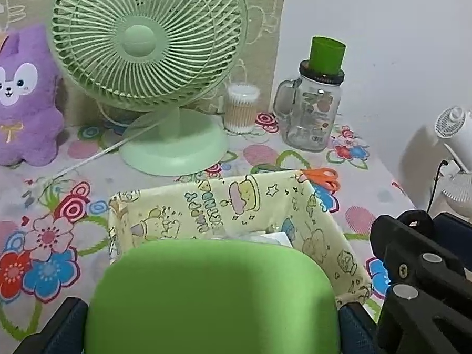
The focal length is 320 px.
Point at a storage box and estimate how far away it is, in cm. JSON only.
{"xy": [269, 201], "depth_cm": 34.2}
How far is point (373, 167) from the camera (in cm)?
51.3
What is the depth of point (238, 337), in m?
0.100
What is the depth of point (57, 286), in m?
0.329
